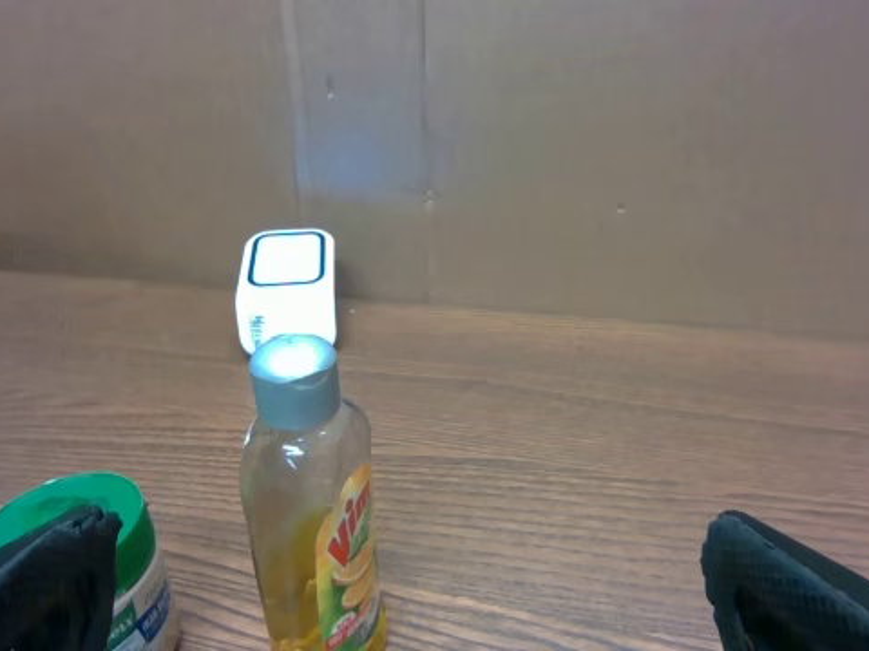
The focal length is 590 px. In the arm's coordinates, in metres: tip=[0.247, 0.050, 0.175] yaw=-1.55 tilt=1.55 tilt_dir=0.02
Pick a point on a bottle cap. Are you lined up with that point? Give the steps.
Bottle cap: pixel (294, 360)
Going straight down, the gripper lands: below the picture
Offset right in the picture: about -0.047 m
Offset up in the picture: about 0.109 m
Picture right, in the arm's axes = (cos(yaw), sin(yaw)) = (cos(-1.55), sin(-1.55)) = (0.021, -1.000)
Picture up, in the arm's axes = (-sin(yaw), cos(yaw)) = (1.000, 0.021)
Move = offset right * picture right + offset up * picture up = -0.047 * (0.021, -1.000) + 0.109 * (1.000, 0.021) = (0.108, 0.049) m
Target = tip + move = (0.247, 0.050) + (0.108, 0.049) = (0.355, 0.099) m
Distance to move = sqrt(0.108^2 + 0.049^2) = 0.119 m
Lined up (within 0.02 m)? 0.119 >= 0.02, so no
